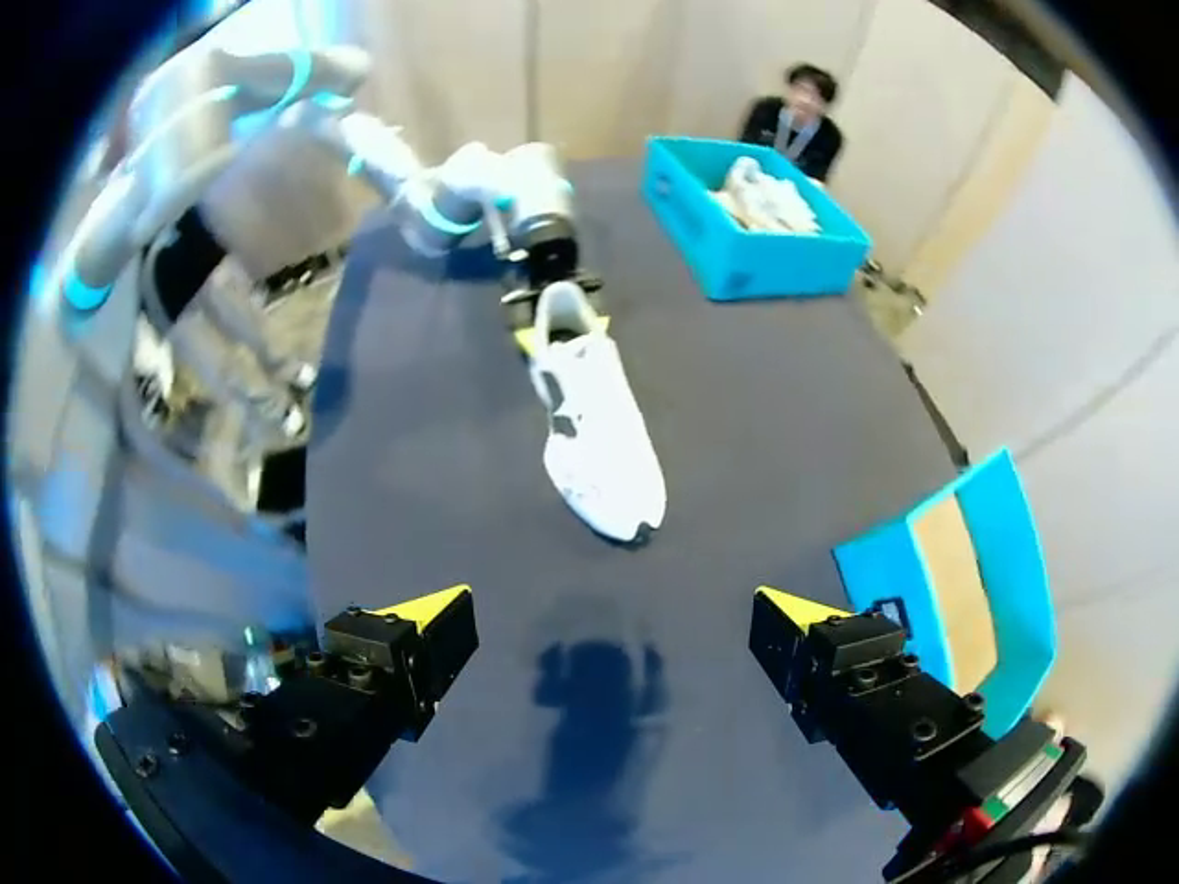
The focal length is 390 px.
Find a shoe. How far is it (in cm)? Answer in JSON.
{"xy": [603, 468], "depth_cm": 37.5}
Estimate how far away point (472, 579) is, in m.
0.387
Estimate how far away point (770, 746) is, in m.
0.322
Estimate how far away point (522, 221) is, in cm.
44.7
